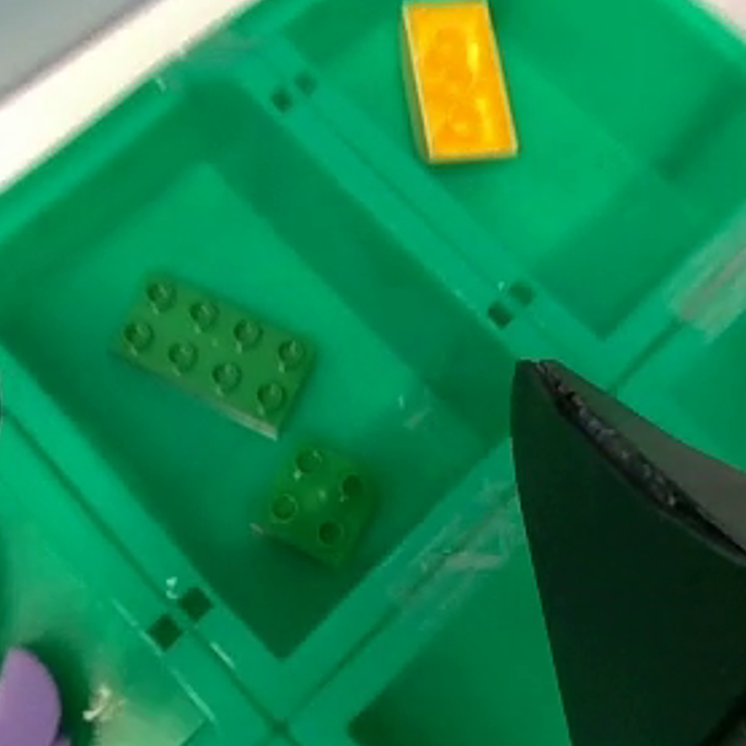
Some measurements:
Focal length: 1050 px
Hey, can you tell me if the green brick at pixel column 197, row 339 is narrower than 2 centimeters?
No.
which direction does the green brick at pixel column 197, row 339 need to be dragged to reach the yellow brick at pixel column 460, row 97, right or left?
Right.
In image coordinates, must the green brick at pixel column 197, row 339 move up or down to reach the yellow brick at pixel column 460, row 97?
Up.
